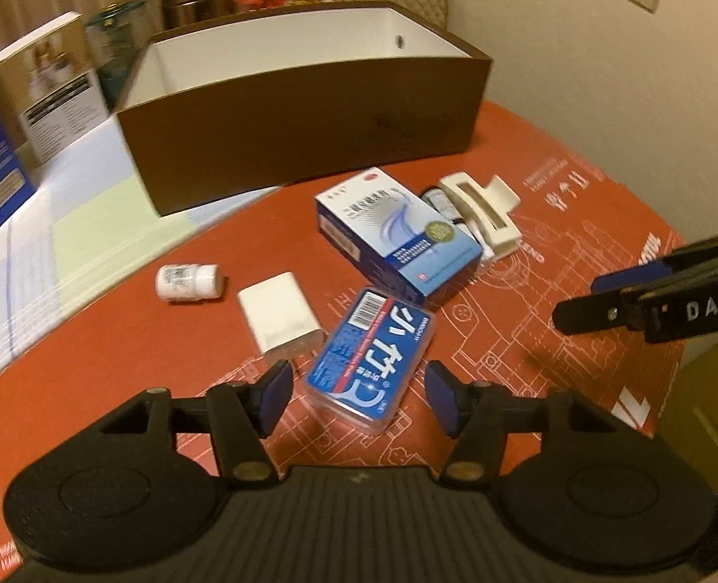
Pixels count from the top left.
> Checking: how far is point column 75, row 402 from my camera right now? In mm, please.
205 millimetres
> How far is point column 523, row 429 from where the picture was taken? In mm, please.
91 millimetres
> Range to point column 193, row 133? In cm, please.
25.2 centimetres
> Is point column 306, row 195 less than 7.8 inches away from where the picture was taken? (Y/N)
N
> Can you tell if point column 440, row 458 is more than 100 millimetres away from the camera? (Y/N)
Y
